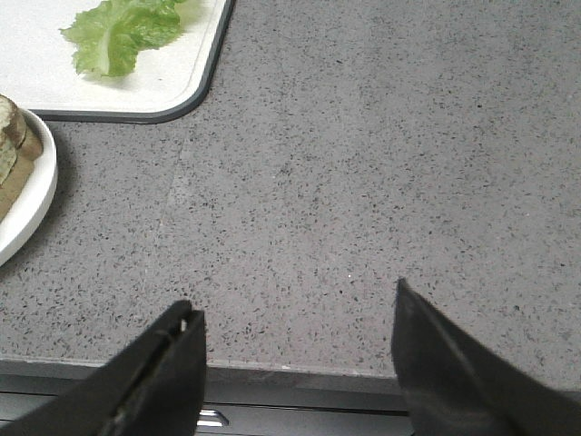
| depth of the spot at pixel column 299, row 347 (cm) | 26.0 |
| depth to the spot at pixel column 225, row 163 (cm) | 34.2 |
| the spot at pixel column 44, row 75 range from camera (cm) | 40.4 |
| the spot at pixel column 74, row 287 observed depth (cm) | 29.0 |
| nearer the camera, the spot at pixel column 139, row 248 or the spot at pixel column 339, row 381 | spot at pixel column 339, row 381 |
